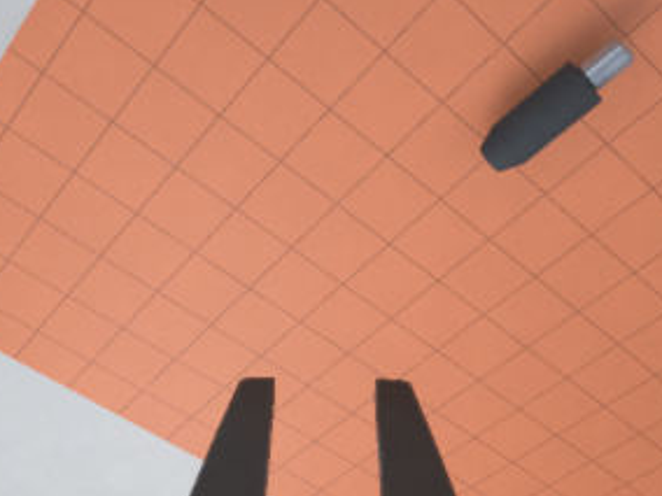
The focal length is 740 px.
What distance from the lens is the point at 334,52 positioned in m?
0.220

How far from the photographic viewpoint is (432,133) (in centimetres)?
23.5

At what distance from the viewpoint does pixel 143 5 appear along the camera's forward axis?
214 millimetres

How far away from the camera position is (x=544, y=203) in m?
0.249

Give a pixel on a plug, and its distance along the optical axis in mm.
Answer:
(553, 105), 213 mm

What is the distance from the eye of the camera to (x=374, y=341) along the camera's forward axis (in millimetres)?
286

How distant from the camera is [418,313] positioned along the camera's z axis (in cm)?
27.7
